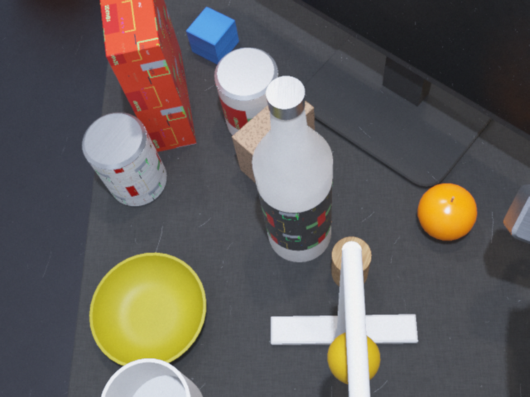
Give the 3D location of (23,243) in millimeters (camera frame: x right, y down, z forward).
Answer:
(-641, 120, 1703)

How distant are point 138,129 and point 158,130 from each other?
2.68 inches

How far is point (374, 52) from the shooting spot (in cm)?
86.0

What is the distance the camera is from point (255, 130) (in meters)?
0.738

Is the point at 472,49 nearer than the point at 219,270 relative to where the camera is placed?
Yes

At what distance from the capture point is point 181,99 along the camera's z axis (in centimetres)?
76.2

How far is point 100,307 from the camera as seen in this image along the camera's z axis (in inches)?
28.91

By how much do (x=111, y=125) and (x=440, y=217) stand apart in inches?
15.12

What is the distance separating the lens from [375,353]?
47.5 cm

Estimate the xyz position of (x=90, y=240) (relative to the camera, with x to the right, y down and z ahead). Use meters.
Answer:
(-0.216, 0.052, 0.794)

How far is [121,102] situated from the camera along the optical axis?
0.875 metres

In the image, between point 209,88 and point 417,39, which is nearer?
point 417,39

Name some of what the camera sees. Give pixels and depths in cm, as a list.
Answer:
- monitor (416, 53): 71.9 cm
- box (149, 69): 68.2 cm

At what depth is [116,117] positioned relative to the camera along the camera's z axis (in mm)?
733

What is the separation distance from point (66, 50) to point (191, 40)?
1.224 metres

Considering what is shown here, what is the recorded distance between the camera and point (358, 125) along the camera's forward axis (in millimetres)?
817

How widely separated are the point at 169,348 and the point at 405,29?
1.441 ft

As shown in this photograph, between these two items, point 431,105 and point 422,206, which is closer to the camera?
point 422,206
